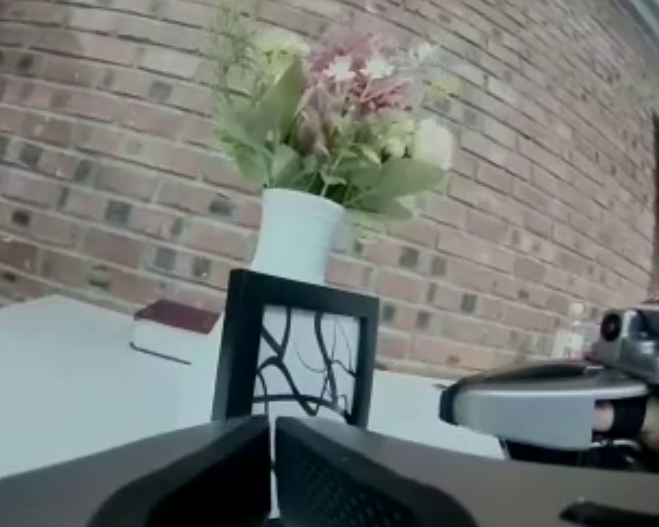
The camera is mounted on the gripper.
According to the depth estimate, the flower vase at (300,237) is 19.9 cm from the camera.
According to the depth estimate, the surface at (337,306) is 20.2 cm from the camera.
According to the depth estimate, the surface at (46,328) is 32.3 cm from the camera.
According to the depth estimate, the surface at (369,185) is 20.6 cm from the camera.
